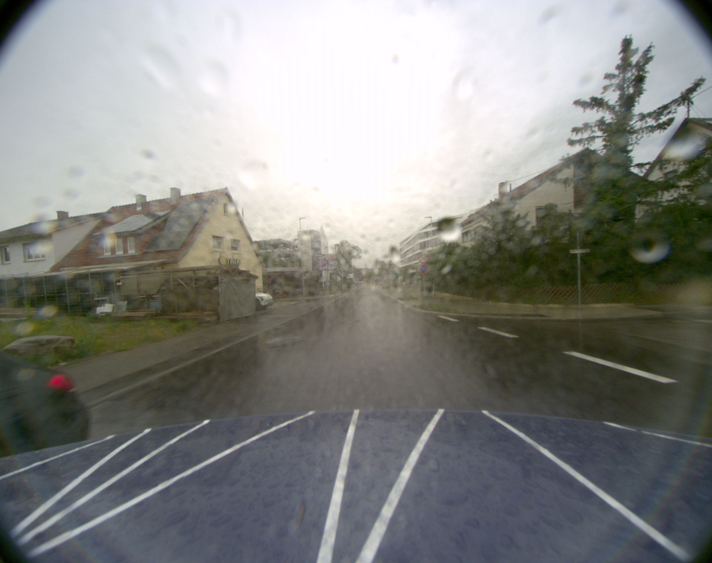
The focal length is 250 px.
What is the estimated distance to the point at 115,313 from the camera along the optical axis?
12.2m

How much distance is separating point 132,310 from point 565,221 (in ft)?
65.8

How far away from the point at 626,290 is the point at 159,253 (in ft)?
81.6

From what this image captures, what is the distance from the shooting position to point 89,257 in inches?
726

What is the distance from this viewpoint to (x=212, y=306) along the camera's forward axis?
11019mm

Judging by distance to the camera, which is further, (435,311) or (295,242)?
(295,242)

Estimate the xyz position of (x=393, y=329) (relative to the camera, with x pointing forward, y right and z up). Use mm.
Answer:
(8855, 1271, -1603)

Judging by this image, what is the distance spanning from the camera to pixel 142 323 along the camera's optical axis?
10663mm

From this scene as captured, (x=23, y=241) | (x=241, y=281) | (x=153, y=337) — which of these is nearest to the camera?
(x=153, y=337)

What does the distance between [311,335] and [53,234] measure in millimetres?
23824

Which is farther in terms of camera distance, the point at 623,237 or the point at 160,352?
the point at 623,237

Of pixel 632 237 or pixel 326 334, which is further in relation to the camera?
pixel 632 237

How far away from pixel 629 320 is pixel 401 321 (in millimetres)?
9117

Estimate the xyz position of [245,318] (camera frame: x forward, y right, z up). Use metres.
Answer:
(12.51, -5.60, -1.69)

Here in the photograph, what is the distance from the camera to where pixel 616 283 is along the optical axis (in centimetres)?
1010

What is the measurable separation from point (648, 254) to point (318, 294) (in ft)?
119

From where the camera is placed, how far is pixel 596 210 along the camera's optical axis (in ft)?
38.7

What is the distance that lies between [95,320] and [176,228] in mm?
8683

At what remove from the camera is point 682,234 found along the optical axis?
873 centimetres

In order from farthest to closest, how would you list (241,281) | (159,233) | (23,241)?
(23,241)
(159,233)
(241,281)

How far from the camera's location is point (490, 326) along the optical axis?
1395 centimetres

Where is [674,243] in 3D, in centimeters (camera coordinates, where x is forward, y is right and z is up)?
(870, 1103, 140)

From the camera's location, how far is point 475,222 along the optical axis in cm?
2266
